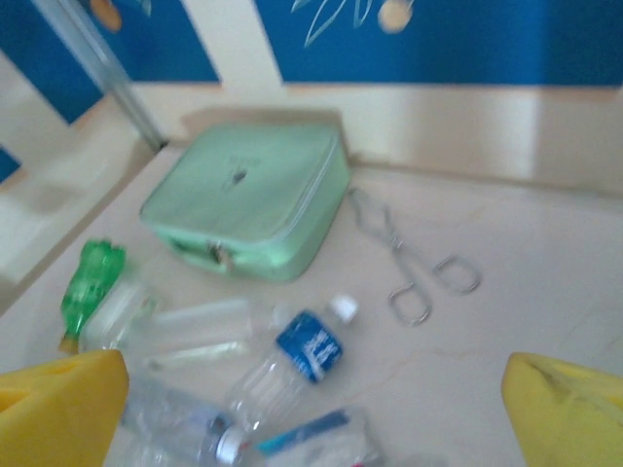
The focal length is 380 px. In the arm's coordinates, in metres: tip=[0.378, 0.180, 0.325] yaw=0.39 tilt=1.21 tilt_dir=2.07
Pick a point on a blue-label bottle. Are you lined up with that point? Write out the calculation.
Blue-label bottle: at (303, 355)
Going straight down, the gripper lands: below the picture
Offset right in the picture ~ -0.079 m
Offset up in the picture ~ 0.119 m
Picture right, in the arm's axes = (cos(yaw), sin(yaw)) = (cos(0.39), sin(0.39)) = (0.925, 0.380)
Picture up, in the arm's axes = (-sin(yaw), cos(yaw)) = (-0.380, 0.925)
Move = offset right * picture right + offset up * picture up = -0.079 * (0.925, 0.380) + 0.119 * (-0.380, 0.925) = (-0.118, 0.080) m
New position = tip + move = (0.378, 0.180) + (-0.118, 0.080) = (0.260, 0.260) m
Distance to move = sqrt((-0.118)**2 + 0.080**2) = 0.143 m
Lined up (within 0.02 m)? 0.143 >= 0.02, so no
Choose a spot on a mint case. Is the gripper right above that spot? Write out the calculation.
Mint case: at (254, 195)
Going straight down, the gripper lands: below the picture
Offset right in the picture ~ -0.139 m
Offset up in the picture ~ 0.328 m
Picture right, in the arm's axes = (cos(yaw), sin(yaw)) = (cos(0.39), sin(0.39)) = (0.925, 0.380)
Picture up, in the arm's axes = (-sin(yaw), cos(yaw)) = (-0.380, 0.925)
Move = offset right * picture right + offset up * picture up = -0.139 * (0.925, 0.380) + 0.328 * (-0.380, 0.925) = (-0.253, 0.251) m
New position = tip + move = (0.378, 0.180) + (-0.253, 0.251) = (0.125, 0.431) m
Distance to move = sqrt((-0.253)**2 + 0.251**2) = 0.356 m
Lined up (within 0.02 m)? 0.356 >= 0.02, so no
